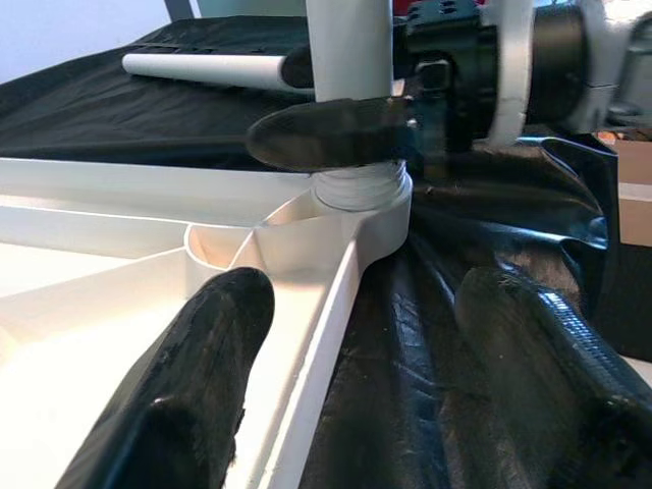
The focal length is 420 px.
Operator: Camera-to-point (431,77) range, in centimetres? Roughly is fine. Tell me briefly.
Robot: I'd say 15 cm.
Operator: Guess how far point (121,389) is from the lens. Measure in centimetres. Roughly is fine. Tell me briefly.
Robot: 6 cm, roughly.
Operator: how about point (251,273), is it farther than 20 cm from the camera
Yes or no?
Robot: no
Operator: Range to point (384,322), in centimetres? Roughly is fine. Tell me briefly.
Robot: 18 cm or so.
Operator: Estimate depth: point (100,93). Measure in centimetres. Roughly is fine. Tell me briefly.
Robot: It's 48 cm away.
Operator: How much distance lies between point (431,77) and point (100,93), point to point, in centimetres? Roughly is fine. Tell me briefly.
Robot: ~47 cm
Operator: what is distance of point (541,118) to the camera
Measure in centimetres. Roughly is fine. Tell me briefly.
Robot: 16 cm or so.
